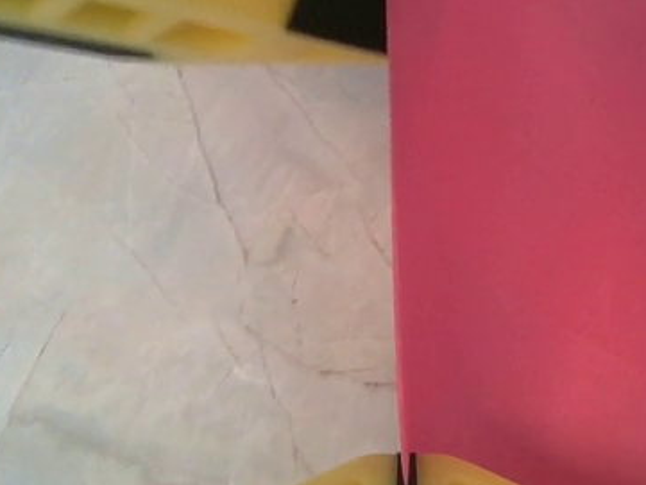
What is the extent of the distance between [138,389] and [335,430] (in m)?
0.04

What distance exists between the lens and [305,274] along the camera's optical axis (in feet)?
0.44

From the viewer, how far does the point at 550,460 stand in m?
0.10

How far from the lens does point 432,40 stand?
0.11m

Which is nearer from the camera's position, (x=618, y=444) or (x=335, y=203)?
(x=618, y=444)

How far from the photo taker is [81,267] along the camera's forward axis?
0.484 ft

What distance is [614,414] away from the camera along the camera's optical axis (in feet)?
0.34

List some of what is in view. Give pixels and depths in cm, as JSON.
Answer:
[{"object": "pink paper", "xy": [641, 244], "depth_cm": 11.1}]

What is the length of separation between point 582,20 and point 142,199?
94 millimetres

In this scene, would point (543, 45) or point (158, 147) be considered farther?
point (158, 147)

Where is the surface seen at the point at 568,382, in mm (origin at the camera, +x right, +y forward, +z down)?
(38, 106, 22)

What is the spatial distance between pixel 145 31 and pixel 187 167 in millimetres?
69

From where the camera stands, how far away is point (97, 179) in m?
0.16

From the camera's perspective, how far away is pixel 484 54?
11.2cm

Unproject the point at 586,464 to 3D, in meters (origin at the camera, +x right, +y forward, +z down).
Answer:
(0.040, 0.103, 0.034)

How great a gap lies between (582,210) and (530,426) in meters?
0.04

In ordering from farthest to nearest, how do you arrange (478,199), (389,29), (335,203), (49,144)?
(49,144) > (335,203) > (478,199) > (389,29)

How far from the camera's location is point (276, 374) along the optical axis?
0.13 m
